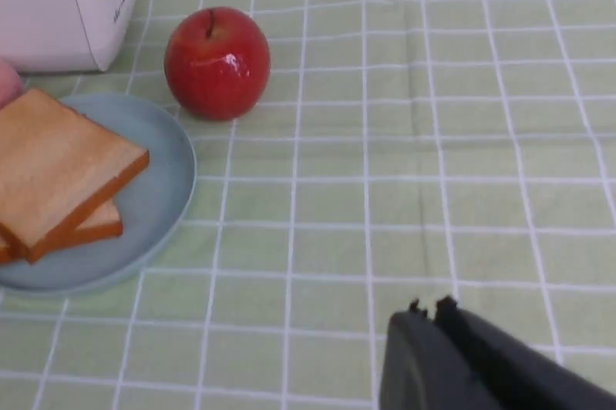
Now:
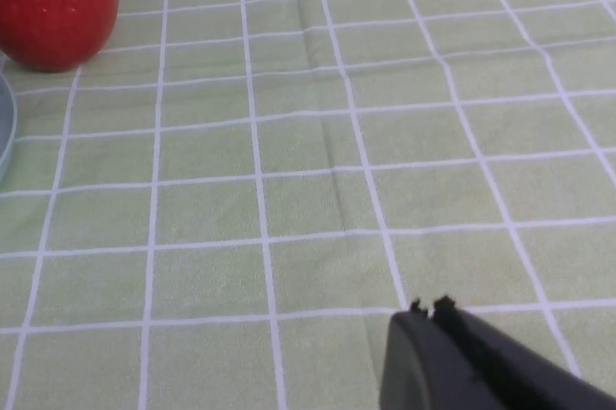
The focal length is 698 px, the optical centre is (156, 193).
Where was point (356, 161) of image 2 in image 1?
[440, 222]
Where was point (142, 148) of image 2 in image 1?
[283, 194]
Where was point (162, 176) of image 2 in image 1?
[297, 219]
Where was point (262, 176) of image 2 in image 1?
[370, 227]
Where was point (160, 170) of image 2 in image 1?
[296, 214]
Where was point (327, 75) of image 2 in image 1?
[426, 143]
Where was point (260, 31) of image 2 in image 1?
[376, 97]
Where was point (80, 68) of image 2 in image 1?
[236, 120]
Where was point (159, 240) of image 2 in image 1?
[294, 270]
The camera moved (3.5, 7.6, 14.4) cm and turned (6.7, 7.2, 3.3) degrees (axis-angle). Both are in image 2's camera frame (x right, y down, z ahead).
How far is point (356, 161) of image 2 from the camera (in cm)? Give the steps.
In image 1: (440, 222)
Lens distortion: small
Without the rotation = (440, 222) rotated by (-6.7, -7.2, -3.3) degrees = (348, 288)
Disparity in y = 288 - 161 = 127 px
Pixels from centre = 288 - 193 = 95 px
Depth = (focal length × move down - pixels from centre × move ahead) / disparity = (698 × 7.6 - 95 × 14.4) / 127 = (5304.8 - 1368) / 127 = 3936.8 / 127 = 31.0 cm
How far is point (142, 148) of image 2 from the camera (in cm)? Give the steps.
In image 1: (283, 194)
Lens distortion: small
Without the rotation = (283, 194) rotated by (-6.7, -7.2, -3.3) degrees = (197, 271)
Disparity in y = 271 - 148 = 123 px
Pixels from centre = 271 - 193 = 78 px
Depth = (focal length × move down - pixels from centre × move ahead) / disparity = (698 × 7.6 - 78 × 14.4) / 123 = (5304.8 - 1123.2) / 123 = 4181.6 / 123 = 34.0 cm
